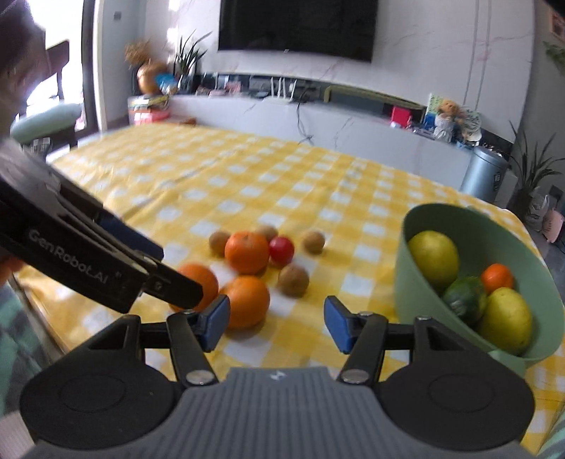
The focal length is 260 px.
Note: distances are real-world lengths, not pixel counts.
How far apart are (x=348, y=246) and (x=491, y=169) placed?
1.39m

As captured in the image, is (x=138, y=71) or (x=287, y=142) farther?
(x=138, y=71)

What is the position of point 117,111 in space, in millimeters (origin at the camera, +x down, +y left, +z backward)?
(-1356, 1727, -2203)

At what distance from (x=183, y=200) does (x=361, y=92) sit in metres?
1.75

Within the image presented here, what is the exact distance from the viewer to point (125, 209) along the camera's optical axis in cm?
32.4

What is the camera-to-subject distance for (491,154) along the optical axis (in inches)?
42.81

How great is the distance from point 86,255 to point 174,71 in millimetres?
2609

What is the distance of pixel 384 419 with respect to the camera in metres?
0.04

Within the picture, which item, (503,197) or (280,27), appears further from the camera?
(280,27)

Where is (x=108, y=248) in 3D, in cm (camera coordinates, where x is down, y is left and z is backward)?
(0.4, 7.2, -9.6)

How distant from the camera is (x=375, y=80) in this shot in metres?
1.51

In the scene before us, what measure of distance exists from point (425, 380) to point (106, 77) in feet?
10.05

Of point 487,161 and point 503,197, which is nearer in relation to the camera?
point 487,161

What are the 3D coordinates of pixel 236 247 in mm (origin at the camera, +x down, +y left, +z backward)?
(9, 39, -239)

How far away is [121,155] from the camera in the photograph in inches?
19.43

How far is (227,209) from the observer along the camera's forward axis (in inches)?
13.52

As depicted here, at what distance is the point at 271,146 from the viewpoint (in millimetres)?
556

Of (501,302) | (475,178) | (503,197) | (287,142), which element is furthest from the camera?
(503,197)

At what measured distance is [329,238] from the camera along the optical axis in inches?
12.25

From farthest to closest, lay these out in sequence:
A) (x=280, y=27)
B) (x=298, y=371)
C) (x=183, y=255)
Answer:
(x=280, y=27) → (x=183, y=255) → (x=298, y=371)

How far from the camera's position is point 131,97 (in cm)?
208.7

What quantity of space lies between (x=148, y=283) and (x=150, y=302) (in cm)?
11.7

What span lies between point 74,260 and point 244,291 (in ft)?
0.42
